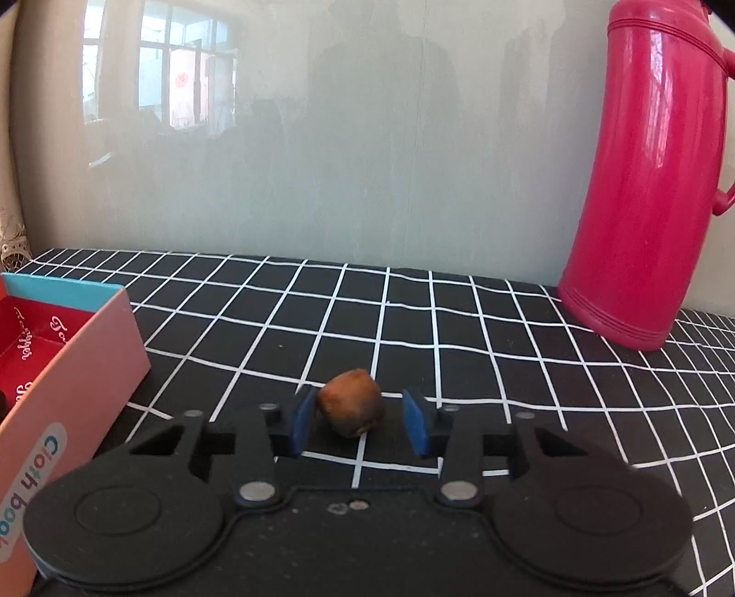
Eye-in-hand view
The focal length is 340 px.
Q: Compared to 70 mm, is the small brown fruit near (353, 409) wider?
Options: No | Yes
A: No
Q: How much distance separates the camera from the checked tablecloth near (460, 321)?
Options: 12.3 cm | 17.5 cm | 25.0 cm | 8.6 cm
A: 25.0 cm
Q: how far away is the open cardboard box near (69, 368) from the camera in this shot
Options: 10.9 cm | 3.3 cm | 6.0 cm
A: 10.9 cm
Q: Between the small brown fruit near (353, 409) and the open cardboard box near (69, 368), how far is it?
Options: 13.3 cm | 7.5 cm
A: 13.3 cm
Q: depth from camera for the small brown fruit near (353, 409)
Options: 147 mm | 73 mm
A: 147 mm
